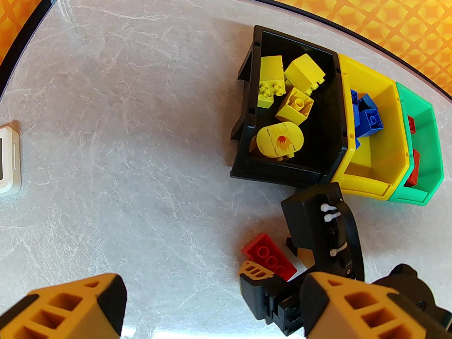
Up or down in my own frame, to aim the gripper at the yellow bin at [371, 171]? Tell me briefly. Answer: It's down in the gripper's frame.
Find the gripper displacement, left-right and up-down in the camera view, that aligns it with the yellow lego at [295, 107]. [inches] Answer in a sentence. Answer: The in-plane displacement between the gripper axis and the yellow lego at [295, 107] amounts to 4.9in right and 0.0in up.
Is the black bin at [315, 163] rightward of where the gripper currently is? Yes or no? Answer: yes
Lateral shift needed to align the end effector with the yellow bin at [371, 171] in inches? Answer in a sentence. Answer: In the left-right direction, the yellow bin at [371, 171] is displaced from the claw by 10.6in right.
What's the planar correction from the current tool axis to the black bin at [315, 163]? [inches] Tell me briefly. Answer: You'd move 6.0in right and 2.4in down.
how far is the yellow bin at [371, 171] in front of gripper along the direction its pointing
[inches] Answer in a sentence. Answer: Ignoring sideways offset, the yellow bin at [371, 171] is ahead of the fingertips along the gripper's axis by 8.4in.
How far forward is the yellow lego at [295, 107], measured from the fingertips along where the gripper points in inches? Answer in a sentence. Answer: The approach-axis offset between the TCP and the yellow lego at [295, 107] is 9.0in.
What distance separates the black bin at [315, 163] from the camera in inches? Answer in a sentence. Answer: In this image, the depth of the black bin at [315, 163] is roughly 11.9in.
